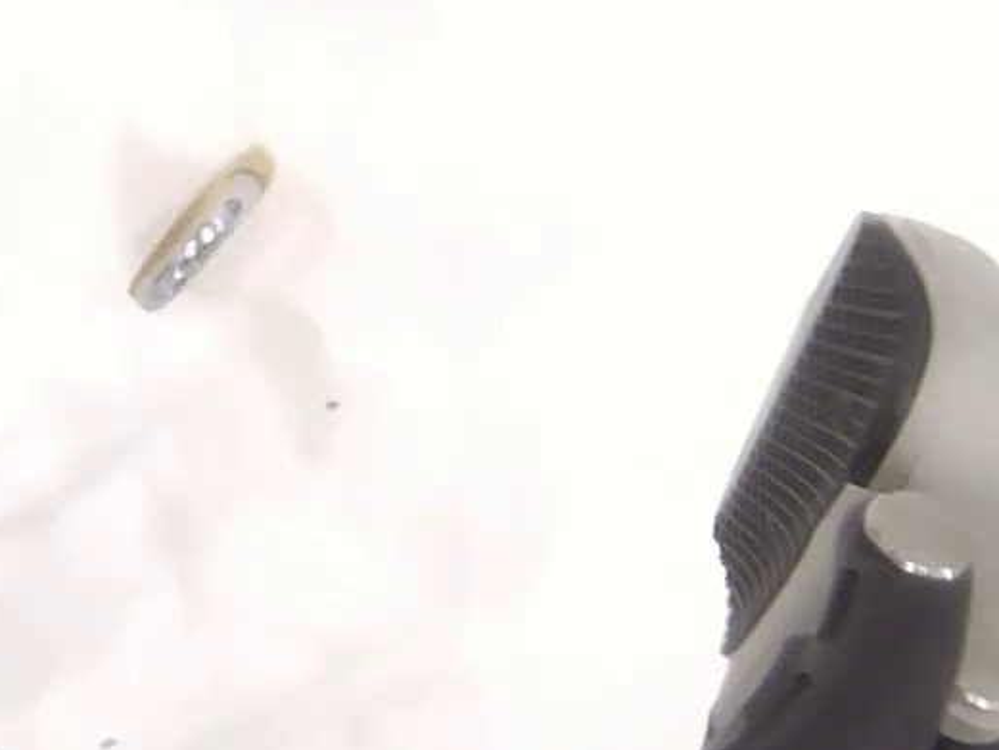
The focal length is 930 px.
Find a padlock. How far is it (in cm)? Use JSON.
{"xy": [200, 229], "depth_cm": 24.4}
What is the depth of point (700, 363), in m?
0.270
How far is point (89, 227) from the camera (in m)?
0.246
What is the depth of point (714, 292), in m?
0.267
